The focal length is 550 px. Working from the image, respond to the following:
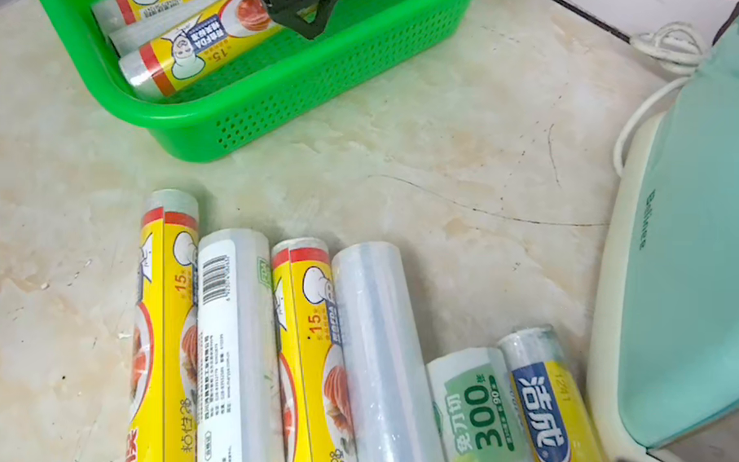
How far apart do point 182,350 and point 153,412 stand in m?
0.04

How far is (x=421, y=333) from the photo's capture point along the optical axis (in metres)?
0.38

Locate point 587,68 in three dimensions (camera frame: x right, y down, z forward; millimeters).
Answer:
(202, -144, 515)

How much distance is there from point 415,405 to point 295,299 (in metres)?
0.09

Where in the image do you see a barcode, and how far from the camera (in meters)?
(215,280), 0.341 meters

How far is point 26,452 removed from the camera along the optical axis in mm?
329

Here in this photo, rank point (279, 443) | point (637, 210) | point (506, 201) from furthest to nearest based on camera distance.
point (506, 201) → point (637, 210) → point (279, 443)

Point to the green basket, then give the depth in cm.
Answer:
(295,81), 40.5 cm

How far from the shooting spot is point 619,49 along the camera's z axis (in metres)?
0.53

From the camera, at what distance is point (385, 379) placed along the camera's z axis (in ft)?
1.07

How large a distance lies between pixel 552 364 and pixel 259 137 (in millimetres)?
268

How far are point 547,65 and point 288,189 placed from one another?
0.27 m

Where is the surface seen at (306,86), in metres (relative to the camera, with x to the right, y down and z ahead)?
(-0.051, -0.108, 0.427)

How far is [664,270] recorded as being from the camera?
32.2cm

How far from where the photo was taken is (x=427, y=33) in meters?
0.48

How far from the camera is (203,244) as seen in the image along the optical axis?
359mm

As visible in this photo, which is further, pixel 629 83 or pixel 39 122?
pixel 629 83

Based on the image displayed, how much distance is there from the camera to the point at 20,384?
346 millimetres

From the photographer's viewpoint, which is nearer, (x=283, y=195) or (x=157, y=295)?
(x=157, y=295)
